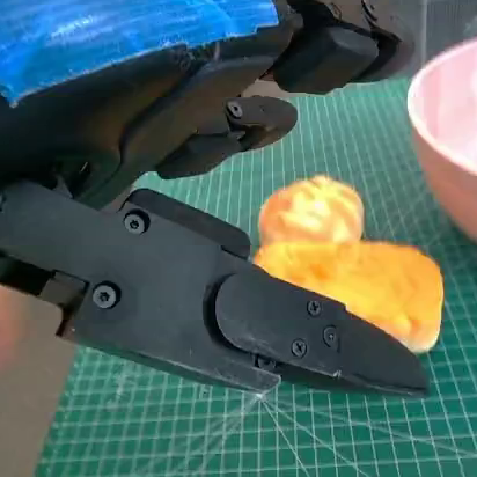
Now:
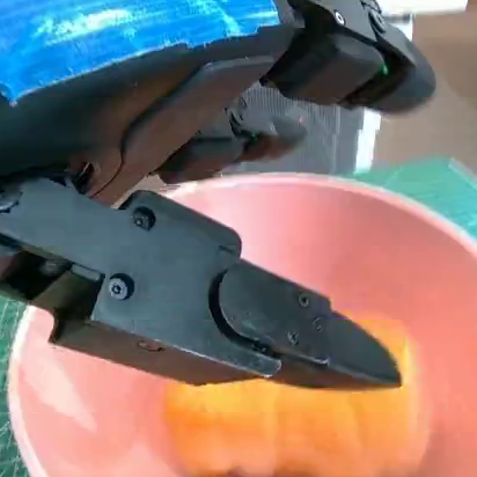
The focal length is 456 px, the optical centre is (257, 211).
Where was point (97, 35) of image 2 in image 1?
moved
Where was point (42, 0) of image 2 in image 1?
moved
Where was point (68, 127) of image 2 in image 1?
on the gripper
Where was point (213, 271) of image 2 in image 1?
on the gripper
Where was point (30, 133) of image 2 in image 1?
on the gripper
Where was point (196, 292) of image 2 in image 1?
on the gripper
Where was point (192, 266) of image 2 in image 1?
on the gripper
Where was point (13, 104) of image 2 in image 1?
on the gripper
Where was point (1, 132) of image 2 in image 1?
on the gripper
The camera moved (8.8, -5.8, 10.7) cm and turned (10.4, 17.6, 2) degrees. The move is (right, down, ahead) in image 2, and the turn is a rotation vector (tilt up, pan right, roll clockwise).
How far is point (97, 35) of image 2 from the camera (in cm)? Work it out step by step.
Same point in image 1: it moved, so can't triangulate
Depth by eye ≈ 5.7 cm
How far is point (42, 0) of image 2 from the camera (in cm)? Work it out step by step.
Same point in image 1: it moved, so can't triangulate
Depth by eye ≈ 5.4 cm
